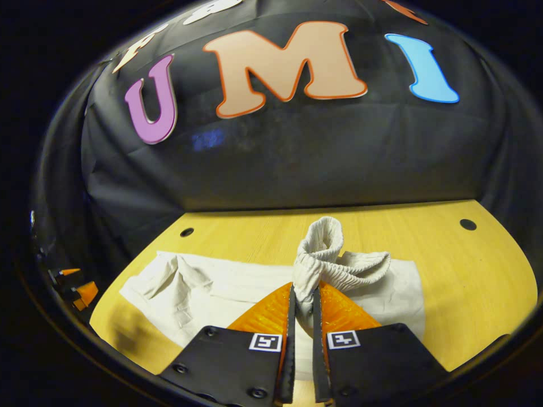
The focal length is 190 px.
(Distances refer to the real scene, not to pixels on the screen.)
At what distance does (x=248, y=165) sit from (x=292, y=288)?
46.5cm

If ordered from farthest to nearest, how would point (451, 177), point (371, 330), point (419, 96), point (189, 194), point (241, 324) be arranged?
point (189, 194) → point (451, 177) → point (419, 96) → point (241, 324) → point (371, 330)

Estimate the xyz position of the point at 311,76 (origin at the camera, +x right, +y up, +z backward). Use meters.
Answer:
(0.078, 0.352, -0.326)

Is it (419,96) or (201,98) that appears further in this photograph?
(201,98)

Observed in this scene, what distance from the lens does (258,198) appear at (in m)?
0.605

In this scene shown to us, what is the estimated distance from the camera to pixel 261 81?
363 millimetres

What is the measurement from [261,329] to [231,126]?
0.517m

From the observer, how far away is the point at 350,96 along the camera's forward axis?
33.5 centimetres

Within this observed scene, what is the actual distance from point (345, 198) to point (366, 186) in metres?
0.076

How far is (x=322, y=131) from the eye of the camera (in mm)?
412

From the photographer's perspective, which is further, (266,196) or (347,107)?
(266,196)

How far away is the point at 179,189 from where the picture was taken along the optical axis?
2.172 feet

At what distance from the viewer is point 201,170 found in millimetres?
584

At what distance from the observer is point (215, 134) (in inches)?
19.19

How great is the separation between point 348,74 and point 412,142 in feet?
0.862

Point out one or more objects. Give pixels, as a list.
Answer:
- waist [328,260]

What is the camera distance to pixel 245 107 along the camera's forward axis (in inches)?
16.52

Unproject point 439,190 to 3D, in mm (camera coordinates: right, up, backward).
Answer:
(538, 56, -395)
